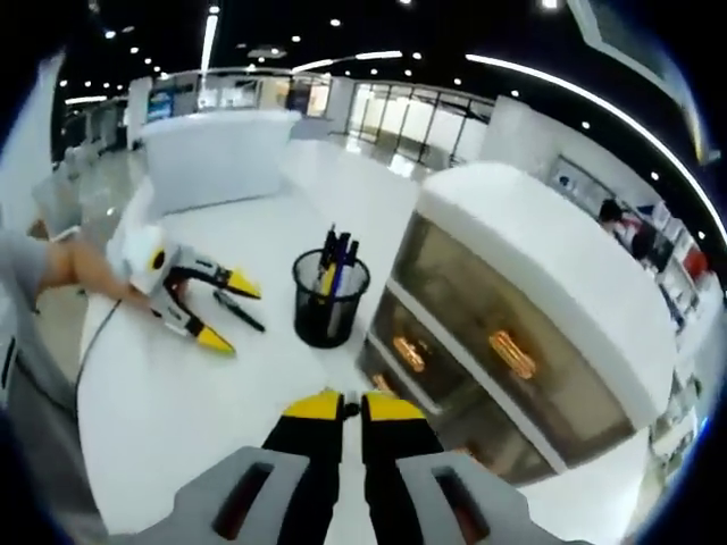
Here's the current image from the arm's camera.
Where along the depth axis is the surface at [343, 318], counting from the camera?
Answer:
275 mm
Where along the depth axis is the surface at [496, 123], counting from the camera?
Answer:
3159 mm
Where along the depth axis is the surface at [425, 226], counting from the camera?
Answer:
154 mm
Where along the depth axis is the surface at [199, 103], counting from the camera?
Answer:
3613 mm
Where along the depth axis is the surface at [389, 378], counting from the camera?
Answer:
229 mm
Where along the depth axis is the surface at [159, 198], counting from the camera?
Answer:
416 mm
